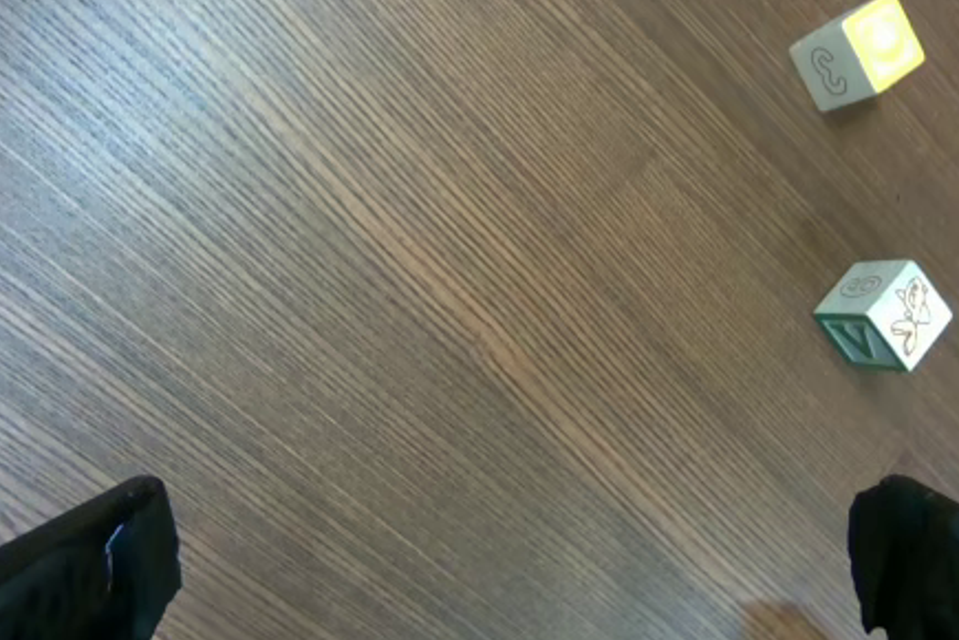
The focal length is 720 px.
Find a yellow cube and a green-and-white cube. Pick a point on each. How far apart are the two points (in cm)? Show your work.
Yellow cube: pixel (856, 51), depth ≈ 26.1 cm
Green-and-white cube: pixel (885, 314), depth ≈ 25.8 cm
Difference across the image ≈ 9.6 cm
Depth difference = 26.1 - 25.8 = 0.3 cm
Distance = √(difference across the image² + depth difference²) = √(9.6² + 0.3²) = 9.6 cm
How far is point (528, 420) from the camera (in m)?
0.244
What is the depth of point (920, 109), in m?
0.309
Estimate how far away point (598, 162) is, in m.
0.259
